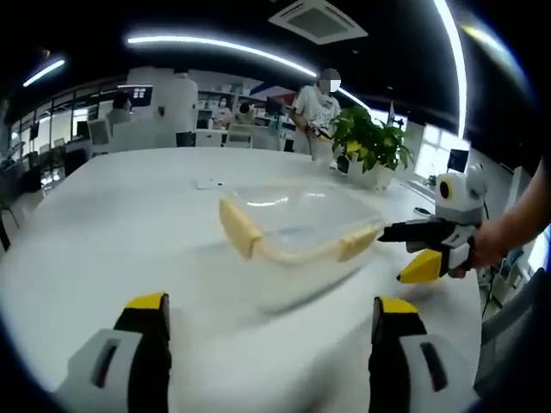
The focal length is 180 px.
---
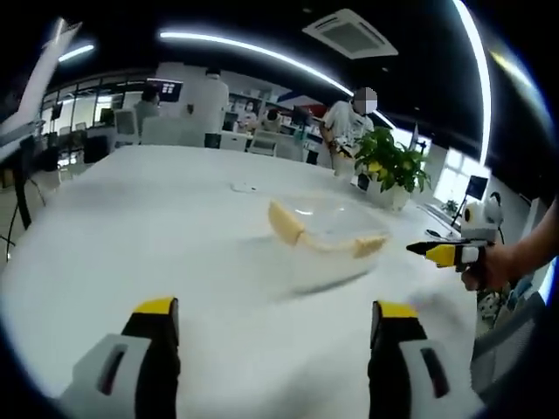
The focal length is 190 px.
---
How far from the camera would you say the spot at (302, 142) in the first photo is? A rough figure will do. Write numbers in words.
one hundred forty-four centimetres
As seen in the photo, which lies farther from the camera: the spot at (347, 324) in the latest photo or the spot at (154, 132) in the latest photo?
the spot at (154, 132) in the latest photo
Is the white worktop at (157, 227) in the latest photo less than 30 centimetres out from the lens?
yes
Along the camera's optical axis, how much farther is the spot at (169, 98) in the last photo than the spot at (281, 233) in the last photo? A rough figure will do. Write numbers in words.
one hundred ninety centimetres
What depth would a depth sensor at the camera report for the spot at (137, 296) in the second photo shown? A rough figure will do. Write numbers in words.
twelve centimetres
